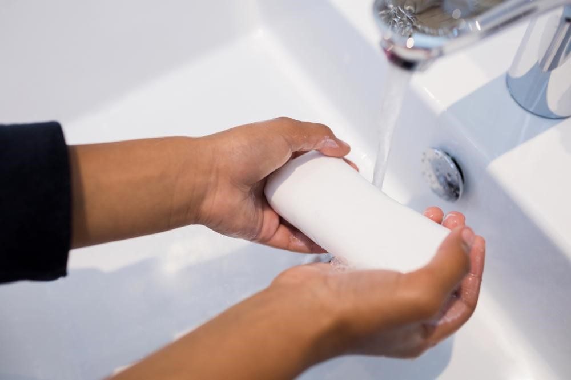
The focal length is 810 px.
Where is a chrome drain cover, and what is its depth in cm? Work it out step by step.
Position in the image: (442, 174)
Opposite edges: (427, 149), (457, 199)
Size in the image = √((457 - 427)² + (199 - 149)²) = 58 px
True size ≈ 3.0 cm
Distance = focal length × true size / size in the image = 810 × 3.0 / 58 = 41.9 cm
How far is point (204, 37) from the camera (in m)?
0.545
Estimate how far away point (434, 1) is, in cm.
35.5
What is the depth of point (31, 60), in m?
0.497
